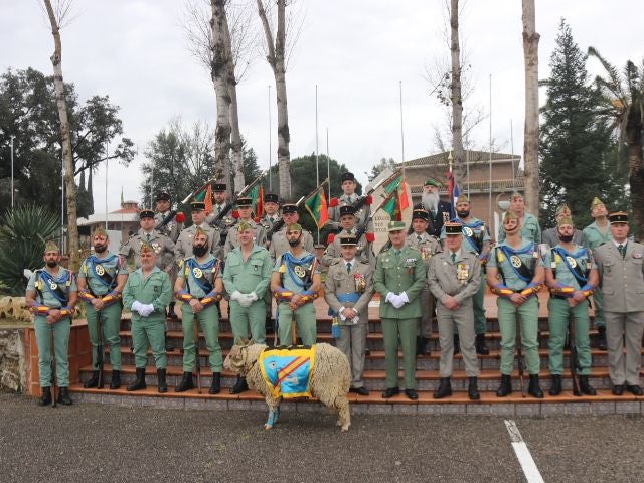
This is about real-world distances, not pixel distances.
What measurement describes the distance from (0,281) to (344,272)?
25.0ft

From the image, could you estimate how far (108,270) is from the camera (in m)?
6.98

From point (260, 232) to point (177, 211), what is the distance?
1.46 meters

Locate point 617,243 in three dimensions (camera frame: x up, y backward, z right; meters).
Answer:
(-0.02, -6.38, 3.38)

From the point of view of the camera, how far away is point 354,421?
590cm

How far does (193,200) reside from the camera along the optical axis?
31.0ft

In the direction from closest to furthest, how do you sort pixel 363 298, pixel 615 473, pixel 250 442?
1. pixel 615 473
2. pixel 250 442
3. pixel 363 298

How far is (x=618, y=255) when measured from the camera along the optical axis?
6.30m

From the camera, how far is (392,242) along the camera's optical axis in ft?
21.1

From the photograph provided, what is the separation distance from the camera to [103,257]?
7048mm

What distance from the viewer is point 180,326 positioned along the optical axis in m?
7.88

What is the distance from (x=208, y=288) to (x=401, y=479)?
10.8ft

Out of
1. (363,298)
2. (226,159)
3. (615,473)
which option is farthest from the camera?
(226,159)

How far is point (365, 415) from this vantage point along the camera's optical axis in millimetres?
6095

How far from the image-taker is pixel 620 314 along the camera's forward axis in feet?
20.4

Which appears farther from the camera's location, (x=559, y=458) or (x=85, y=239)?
(x=85, y=239)

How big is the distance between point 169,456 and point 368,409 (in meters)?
2.23

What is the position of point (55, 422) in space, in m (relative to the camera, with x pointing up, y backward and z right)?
(-2.01, -6.08, -2.96)

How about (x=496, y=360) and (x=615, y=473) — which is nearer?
(x=615, y=473)

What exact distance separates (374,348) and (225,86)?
253 inches

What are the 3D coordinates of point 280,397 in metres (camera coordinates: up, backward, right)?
(-1.61, -5.68, -0.43)

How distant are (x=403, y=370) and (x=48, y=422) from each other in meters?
4.13

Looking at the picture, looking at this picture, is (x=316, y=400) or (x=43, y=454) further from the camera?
(x=316, y=400)
